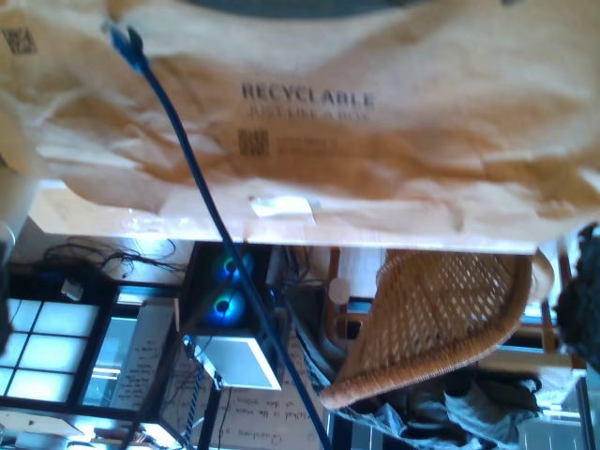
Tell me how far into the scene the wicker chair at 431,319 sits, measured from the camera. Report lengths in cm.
120.3 centimeters
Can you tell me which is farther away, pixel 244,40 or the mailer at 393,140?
the mailer at 393,140
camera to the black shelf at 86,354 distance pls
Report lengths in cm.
247.7 centimeters
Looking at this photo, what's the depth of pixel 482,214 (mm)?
457 millimeters
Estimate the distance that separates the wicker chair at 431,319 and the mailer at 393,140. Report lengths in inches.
33.6 inches
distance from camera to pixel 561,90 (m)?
0.356 meters
